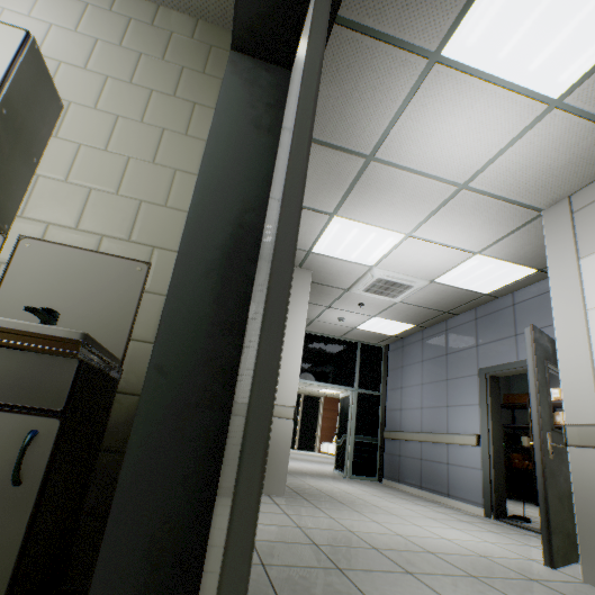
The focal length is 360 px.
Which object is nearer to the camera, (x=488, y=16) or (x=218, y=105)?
(x=218, y=105)

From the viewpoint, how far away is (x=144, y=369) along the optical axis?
1.69 metres

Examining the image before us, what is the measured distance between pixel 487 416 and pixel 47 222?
19.8 ft

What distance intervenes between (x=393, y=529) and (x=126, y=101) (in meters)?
4.24

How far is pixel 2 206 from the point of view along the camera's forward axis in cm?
166

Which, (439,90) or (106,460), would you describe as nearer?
(106,460)

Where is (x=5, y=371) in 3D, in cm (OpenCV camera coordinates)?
(-87, 22, 106)

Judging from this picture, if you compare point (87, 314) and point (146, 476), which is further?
point (87, 314)

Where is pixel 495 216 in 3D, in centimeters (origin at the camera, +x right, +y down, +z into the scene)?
(217, -87, 399)

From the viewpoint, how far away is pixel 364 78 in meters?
2.71

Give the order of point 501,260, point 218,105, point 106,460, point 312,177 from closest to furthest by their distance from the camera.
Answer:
1. point 218,105
2. point 106,460
3. point 312,177
4. point 501,260

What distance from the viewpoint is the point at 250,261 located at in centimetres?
113

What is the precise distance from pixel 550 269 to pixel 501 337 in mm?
2394

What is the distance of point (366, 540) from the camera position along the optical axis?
2992 millimetres

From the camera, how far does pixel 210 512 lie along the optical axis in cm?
88

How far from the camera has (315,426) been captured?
70.0 feet

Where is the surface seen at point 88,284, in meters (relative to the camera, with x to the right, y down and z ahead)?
(-1.01, -0.06, 1.74)

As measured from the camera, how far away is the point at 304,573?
2.08 metres

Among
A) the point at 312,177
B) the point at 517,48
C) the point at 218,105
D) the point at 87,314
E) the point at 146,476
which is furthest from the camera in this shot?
the point at 312,177

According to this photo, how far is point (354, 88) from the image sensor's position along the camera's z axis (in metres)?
2.80

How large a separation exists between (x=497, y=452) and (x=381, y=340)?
4001 mm

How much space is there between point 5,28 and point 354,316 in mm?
6678

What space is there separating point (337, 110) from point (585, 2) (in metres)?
1.58
